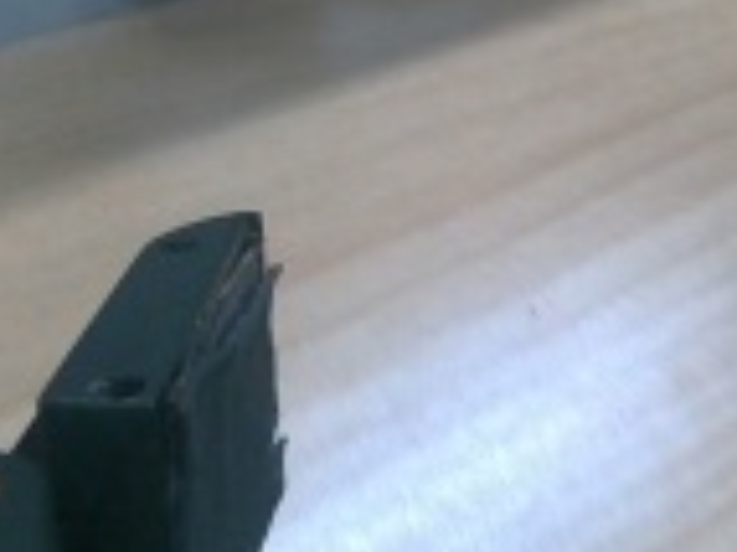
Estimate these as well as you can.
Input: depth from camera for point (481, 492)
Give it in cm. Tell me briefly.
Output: 18 centimetres from the camera.
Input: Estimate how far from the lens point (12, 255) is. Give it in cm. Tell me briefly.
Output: 19 centimetres.
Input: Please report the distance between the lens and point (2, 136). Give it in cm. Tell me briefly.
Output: 21 centimetres from the camera.
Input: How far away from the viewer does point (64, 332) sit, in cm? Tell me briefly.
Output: Roughly 19 centimetres.
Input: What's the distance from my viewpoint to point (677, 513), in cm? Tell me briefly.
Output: About 18 centimetres from the camera.
